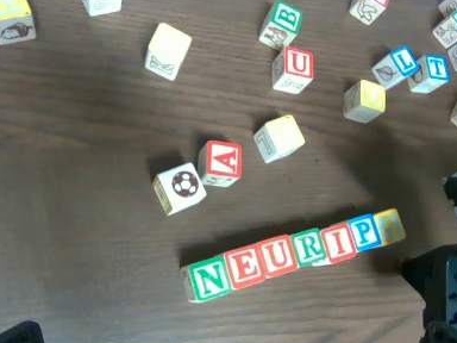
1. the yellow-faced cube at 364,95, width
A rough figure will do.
~40 mm.
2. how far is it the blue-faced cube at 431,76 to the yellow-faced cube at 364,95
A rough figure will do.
~102 mm.
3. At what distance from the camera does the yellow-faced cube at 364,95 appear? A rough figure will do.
~385 mm.
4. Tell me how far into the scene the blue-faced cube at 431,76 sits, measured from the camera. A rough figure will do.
~424 mm.
